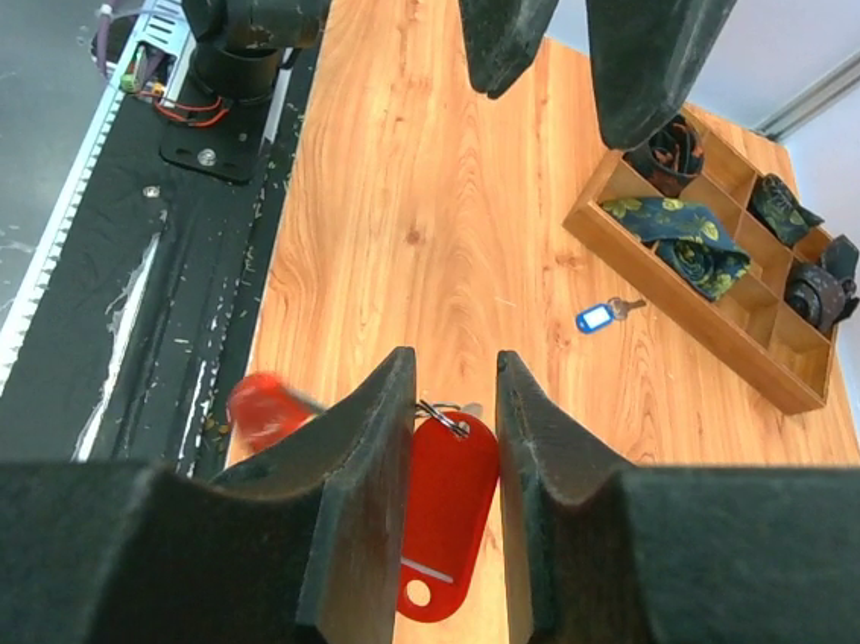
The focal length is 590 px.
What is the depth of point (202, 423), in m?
0.403
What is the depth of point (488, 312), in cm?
54.5
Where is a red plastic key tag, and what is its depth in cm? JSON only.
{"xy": [453, 467], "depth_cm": 13.1}
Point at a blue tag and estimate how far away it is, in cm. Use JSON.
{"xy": [596, 318], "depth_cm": 59.8}
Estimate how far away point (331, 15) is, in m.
0.605
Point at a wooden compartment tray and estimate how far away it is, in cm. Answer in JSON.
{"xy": [751, 330], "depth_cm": 68.5}
